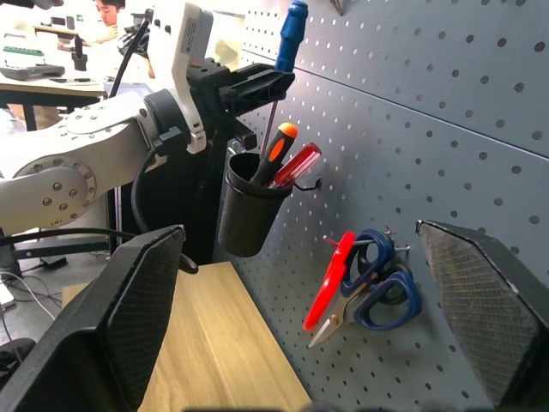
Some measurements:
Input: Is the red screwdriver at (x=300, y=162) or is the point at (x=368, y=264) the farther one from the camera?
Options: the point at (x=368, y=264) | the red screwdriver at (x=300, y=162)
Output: the red screwdriver at (x=300, y=162)
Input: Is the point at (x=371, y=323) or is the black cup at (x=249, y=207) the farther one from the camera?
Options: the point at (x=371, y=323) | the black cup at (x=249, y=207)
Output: the black cup at (x=249, y=207)
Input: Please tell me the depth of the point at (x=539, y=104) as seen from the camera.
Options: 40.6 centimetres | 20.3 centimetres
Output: 20.3 centimetres
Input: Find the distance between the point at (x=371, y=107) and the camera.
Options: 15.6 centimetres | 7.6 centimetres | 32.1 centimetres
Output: 32.1 centimetres
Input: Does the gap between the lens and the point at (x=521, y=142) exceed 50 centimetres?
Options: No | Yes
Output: No
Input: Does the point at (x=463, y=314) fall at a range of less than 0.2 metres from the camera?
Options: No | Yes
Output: Yes
